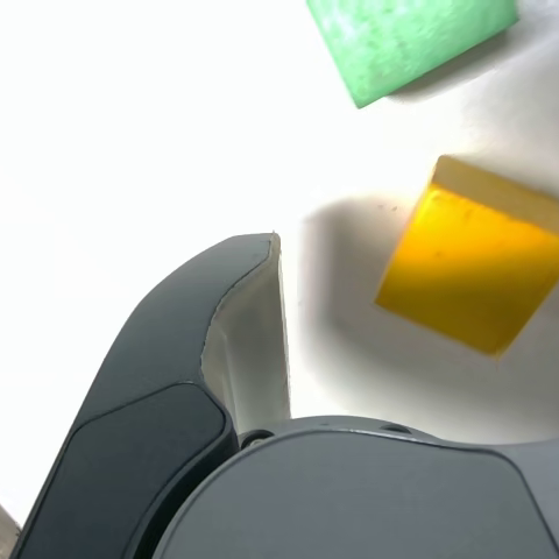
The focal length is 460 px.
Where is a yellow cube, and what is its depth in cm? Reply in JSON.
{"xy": [486, 247], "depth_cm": 11.9}
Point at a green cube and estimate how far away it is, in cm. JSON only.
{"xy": [386, 43], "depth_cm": 10.5}
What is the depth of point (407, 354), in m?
0.188
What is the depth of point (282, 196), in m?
0.176
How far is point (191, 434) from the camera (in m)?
0.066
